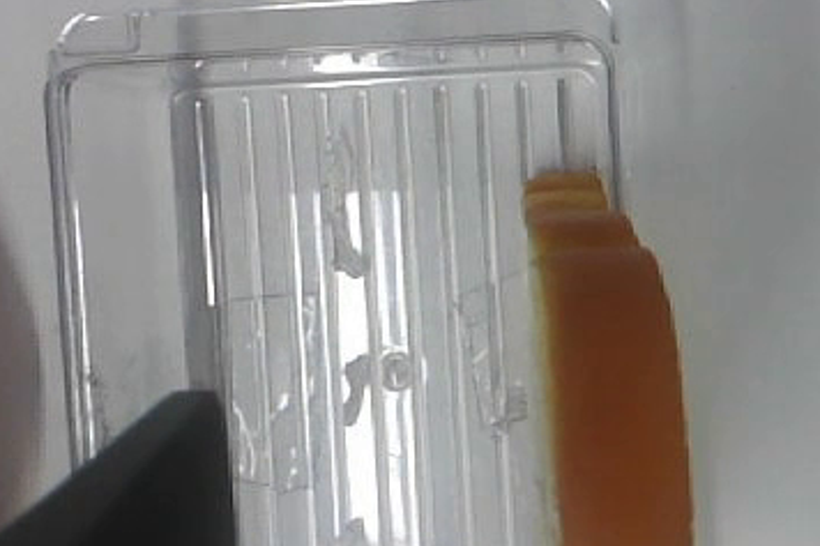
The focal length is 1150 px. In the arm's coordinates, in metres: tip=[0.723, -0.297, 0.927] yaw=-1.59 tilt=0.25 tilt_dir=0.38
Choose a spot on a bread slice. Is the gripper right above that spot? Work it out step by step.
Bread slice: pixel (616, 425)
Going straight down, the gripper lands at: (556, 311)
Error right in the picture: about 0.009 m
Error up in the picture: about -0.015 m
Picture right, in the arm's axes = (cos(yaw), sin(yaw)) = (cos(-1.59), sin(-1.59)) = (-0.019, -1.000)
Picture up, in the arm's axes = (-sin(yaw), cos(yaw)) = (1.000, -0.019)
Move = error right * picture right + error up * picture up = 0.009 * (-0.019, -1.000) + (-0.015) * (1.000, -0.019) = (-0.015, -0.009) m
Goal = tip + move = (0.723, -0.297) + (-0.015, -0.009) = (0.708, -0.306) m
Distance to move = sqrt((-0.015)^2 + (-0.009)^2) = 0.017 m
Lined up (within 0.02 m)? 0.017 < 0.02, so yes
